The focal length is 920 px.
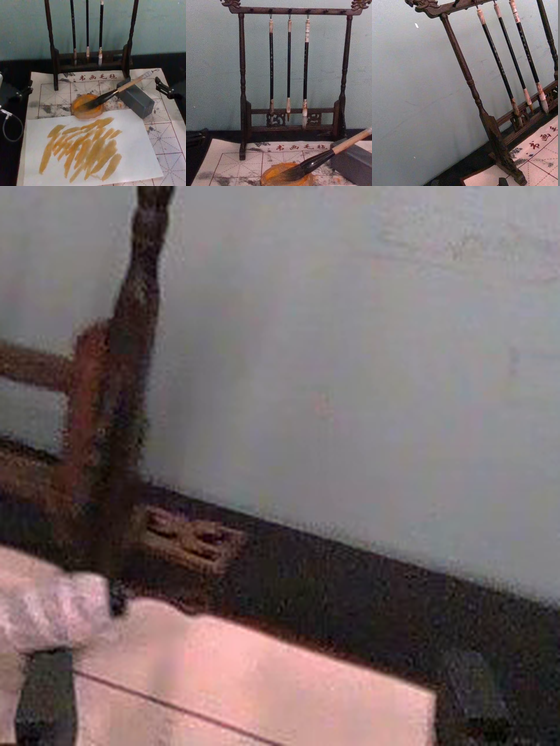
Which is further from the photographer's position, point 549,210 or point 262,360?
point 262,360

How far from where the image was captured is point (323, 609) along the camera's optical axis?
0.402 meters

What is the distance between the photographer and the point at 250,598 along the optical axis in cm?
40.0

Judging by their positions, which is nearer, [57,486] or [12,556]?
[57,486]

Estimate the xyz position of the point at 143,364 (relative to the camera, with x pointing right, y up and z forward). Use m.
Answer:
(-0.048, 0.035, 0.315)

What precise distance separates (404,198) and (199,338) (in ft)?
0.378

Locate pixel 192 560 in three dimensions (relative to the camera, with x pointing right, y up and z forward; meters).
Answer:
(-0.039, -0.041, 0.409)

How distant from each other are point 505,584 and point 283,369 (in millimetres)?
148

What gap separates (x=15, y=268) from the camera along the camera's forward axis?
1.436 ft

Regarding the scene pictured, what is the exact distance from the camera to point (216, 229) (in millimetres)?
405

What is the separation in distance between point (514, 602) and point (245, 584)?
0.127 m

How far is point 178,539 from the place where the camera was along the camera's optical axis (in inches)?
16.57

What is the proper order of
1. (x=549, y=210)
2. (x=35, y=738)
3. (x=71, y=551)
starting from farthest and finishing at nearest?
(x=549, y=210) > (x=71, y=551) > (x=35, y=738)

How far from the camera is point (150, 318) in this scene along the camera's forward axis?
12.01 inches

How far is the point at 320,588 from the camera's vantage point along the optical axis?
16.39 inches

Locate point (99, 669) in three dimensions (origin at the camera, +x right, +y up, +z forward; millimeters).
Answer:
(-67, -75, 342)

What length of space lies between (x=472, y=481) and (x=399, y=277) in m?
0.101

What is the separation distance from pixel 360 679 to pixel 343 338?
0.485 ft

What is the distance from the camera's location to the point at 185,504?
458 millimetres

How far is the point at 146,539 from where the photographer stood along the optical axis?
0.415 m

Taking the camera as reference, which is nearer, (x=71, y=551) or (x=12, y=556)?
(x=71, y=551)

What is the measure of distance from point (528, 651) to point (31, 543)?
0.218m

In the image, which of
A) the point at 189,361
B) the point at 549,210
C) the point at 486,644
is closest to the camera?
the point at 549,210
